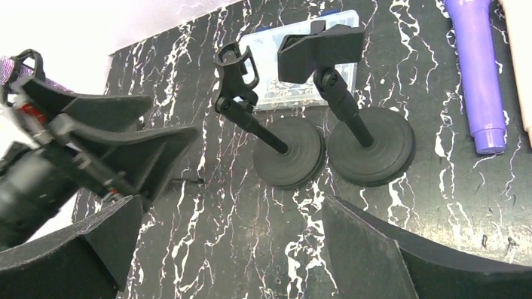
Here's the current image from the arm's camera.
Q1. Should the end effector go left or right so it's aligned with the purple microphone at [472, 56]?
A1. The purple microphone at [472, 56]? right.

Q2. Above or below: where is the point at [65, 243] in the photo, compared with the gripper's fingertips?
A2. In the photo, the point at [65, 243] is below the gripper's fingertips.

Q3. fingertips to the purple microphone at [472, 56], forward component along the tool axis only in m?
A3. I'd say 0.246 m.

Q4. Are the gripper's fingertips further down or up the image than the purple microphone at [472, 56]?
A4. In the image, the gripper's fingertips appear further down.

